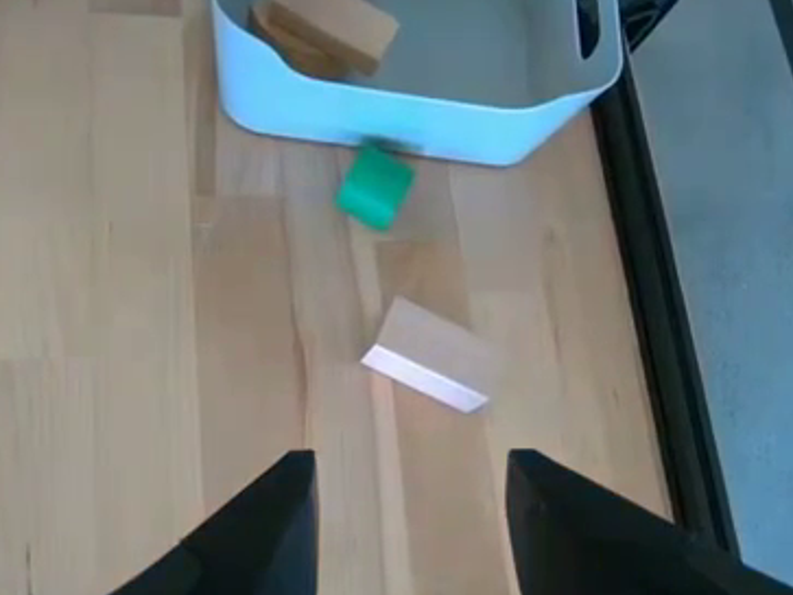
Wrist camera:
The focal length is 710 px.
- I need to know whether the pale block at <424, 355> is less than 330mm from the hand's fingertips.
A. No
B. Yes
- B
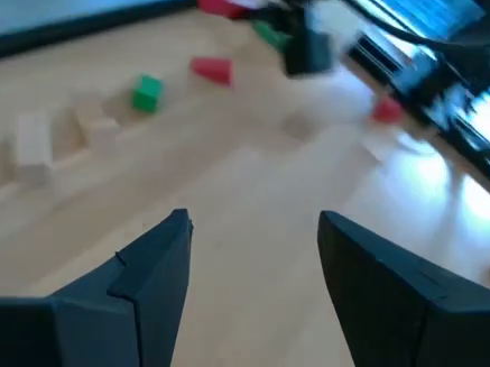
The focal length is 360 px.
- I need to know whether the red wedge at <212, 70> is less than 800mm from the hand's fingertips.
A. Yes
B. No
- A
